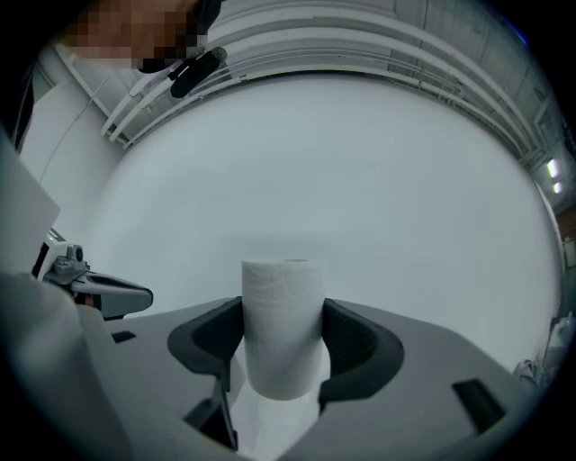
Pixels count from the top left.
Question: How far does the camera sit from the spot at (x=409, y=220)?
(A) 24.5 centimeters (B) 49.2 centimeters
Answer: A

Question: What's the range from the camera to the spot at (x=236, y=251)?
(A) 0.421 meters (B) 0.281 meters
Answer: B

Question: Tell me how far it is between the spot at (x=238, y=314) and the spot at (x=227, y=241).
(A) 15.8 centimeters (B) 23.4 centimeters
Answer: B

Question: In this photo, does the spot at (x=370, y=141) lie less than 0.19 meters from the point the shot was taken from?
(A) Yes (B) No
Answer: B

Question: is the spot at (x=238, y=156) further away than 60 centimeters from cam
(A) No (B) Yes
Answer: A

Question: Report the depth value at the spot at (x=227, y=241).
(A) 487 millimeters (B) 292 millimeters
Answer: B

